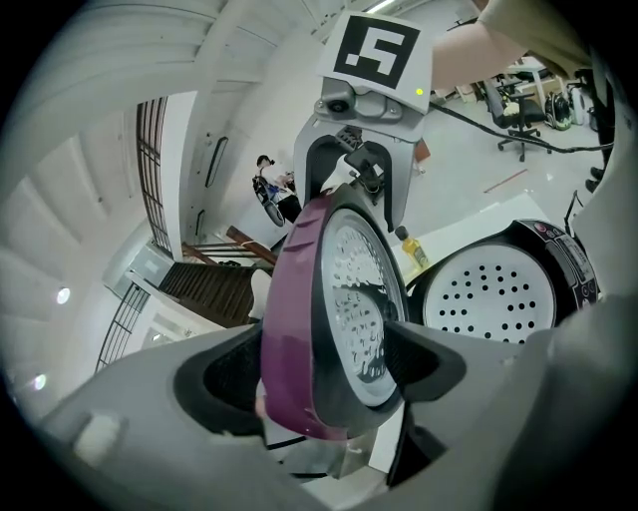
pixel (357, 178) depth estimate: 2.133 m.
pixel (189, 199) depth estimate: 2.542 m.
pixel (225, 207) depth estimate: 3.254 m.
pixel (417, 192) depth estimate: 1.723 m.
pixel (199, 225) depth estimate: 3.370 m.
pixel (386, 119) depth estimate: 0.095 m.
